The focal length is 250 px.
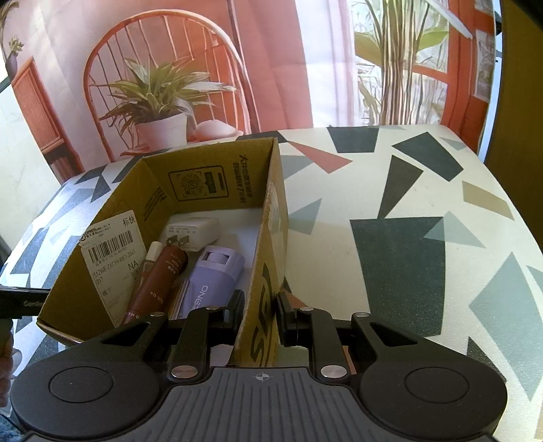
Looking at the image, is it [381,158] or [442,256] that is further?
[381,158]

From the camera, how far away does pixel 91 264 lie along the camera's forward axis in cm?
17.9

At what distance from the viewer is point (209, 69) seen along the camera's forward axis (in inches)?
17.27

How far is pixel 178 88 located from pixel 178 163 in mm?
330

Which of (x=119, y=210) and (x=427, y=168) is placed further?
(x=427, y=168)

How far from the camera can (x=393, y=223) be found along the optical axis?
0.890ft

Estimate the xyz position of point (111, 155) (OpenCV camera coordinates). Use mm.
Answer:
(-423, -239, 605)

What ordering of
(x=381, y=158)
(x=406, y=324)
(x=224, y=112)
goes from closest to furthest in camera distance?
1. (x=406, y=324)
2. (x=381, y=158)
3. (x=224, y=112)

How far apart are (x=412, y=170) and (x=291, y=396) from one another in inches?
15.51

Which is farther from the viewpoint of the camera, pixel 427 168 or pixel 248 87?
pixel 248 87

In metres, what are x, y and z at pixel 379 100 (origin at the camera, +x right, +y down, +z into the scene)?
(0.281, -0.331, 0.490)

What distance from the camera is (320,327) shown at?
0.267 ft

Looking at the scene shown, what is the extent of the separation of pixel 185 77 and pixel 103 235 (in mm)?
433

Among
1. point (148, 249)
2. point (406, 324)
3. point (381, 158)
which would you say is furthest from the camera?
point (381, 158)

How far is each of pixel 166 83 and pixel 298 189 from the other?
398 mm

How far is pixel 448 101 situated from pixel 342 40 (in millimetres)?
317

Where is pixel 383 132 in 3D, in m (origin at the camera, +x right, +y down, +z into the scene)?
(0.249, -0.220, 0.441)

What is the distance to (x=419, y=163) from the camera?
1.137ft

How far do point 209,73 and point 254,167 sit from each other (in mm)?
339

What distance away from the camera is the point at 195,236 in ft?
0.857

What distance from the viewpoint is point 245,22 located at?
387 millimetres

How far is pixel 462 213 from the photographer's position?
25.6cm

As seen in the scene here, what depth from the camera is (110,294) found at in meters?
0.197
